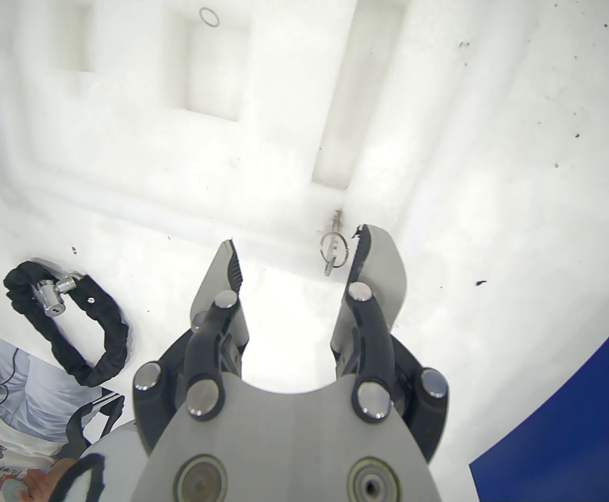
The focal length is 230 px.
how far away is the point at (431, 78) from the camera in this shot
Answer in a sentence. From the viewpoint of this photo, the point at (431, 78) is 12.1 centimeters away.
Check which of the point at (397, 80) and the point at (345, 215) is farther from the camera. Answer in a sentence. When the point at (397, 80) and the point at (345, 215) are compared by camera distance, the farther is the point at (345, 215).
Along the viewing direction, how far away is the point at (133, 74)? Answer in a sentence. The point at (133, 74) lies at roughly 14.1 centimeters from the camera.
